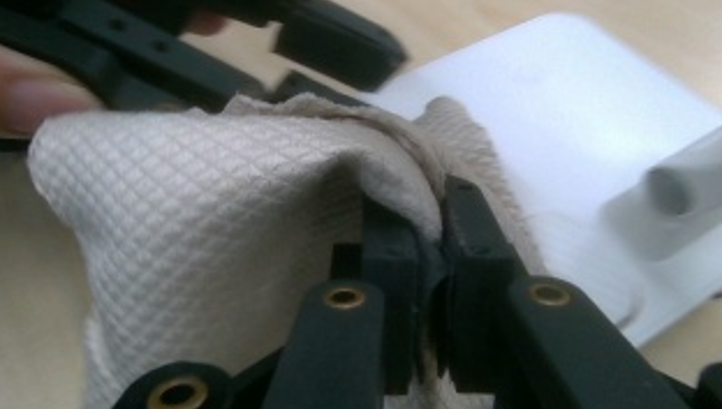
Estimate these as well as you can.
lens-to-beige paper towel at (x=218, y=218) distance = 8.0 centimeters
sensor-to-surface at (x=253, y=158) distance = 8.1 centimeters
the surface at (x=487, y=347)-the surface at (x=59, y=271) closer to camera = the surface at (x=487, y=347)
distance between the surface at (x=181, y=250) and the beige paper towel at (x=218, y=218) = 0.8 centimeters
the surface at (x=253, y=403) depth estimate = 6.2 centimeters
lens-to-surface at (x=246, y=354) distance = 9.4 centimeters
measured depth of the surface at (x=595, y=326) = 6.2 centimeters
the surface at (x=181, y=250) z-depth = 8.1 centimeters
